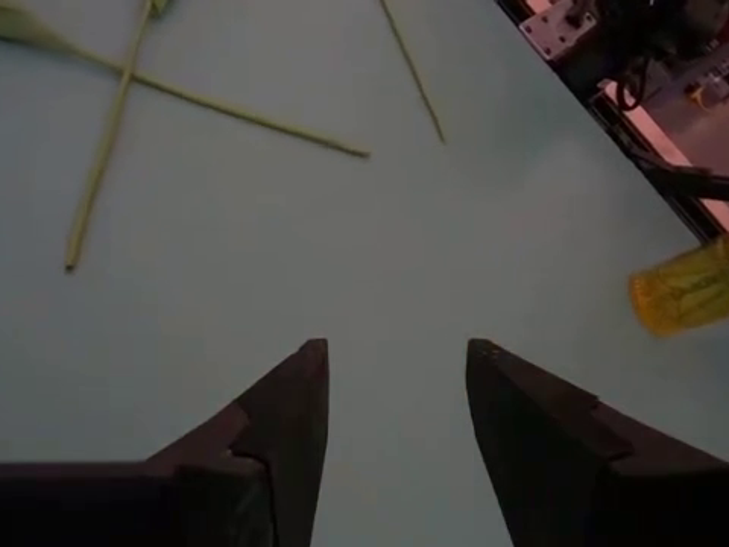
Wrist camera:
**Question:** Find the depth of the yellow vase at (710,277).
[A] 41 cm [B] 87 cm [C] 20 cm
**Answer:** [A]

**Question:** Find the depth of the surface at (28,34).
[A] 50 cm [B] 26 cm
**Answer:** [B]

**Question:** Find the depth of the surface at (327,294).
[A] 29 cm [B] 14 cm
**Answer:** [A]

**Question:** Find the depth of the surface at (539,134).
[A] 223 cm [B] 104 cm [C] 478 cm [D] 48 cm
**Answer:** [D]

